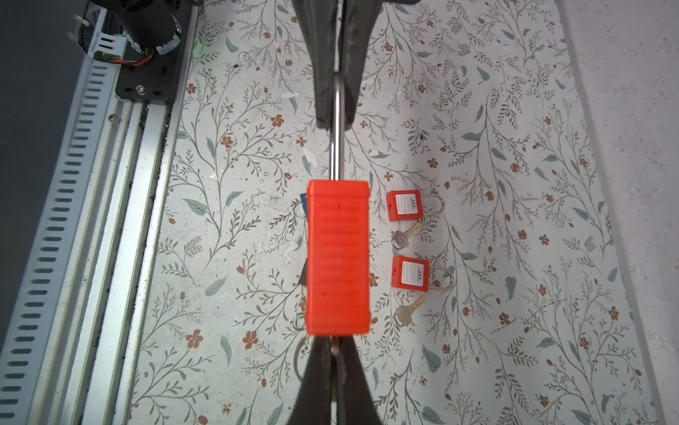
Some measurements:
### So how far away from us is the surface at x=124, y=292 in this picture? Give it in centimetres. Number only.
28.3

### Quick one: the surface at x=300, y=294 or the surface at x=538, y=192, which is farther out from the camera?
surface at x=538, y=192

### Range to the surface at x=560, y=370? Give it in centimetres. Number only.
36.0

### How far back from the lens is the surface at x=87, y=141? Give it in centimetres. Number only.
30.6

